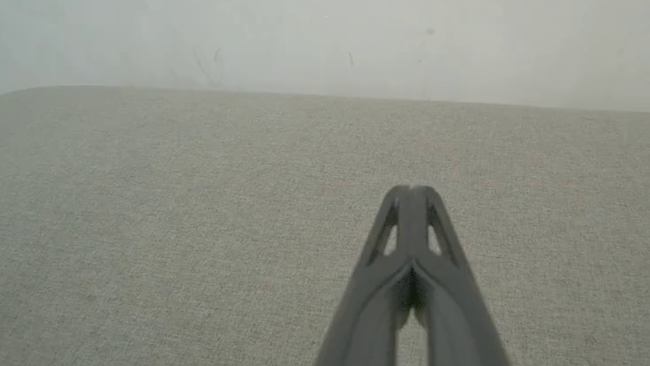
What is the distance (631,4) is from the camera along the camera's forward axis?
48.0cm

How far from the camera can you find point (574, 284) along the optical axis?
257 mm

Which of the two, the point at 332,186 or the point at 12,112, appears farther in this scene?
the point at 12,112

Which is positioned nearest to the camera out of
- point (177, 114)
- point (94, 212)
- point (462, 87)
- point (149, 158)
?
point (94, 212)

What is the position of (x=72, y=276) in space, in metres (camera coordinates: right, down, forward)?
(-0.174, 0.065, 0.344)

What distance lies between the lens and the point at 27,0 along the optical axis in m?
0.828

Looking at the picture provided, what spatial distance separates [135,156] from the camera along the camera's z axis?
1.518 feet

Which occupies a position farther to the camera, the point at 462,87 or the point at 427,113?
the point at 462,87

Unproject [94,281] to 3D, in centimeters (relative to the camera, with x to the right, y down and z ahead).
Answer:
(-15.6, 6.8, 33.5)

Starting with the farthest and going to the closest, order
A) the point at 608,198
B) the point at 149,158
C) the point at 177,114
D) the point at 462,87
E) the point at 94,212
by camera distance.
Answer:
the point at 462,87 → the point at 177,114 → the point at 149,158 → the point at 94,212 → the point at 608,198

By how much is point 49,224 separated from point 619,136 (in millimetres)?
517

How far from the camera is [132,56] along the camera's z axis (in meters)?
0.824

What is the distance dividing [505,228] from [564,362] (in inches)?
4.10

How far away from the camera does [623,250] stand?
0.884 feet

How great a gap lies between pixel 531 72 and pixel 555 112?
0.156 meters

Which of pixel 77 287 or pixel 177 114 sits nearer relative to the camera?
pixel 77 287

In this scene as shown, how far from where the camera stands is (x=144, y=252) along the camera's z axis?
0.348 m

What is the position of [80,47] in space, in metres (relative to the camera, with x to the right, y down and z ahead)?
(-0.421, -0.239, 0.851)

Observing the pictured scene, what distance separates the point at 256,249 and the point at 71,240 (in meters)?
0.150

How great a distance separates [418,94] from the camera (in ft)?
2.180

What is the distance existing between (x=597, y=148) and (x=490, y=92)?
26.6 cm

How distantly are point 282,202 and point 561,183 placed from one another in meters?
0.233

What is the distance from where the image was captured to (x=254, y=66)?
745mm
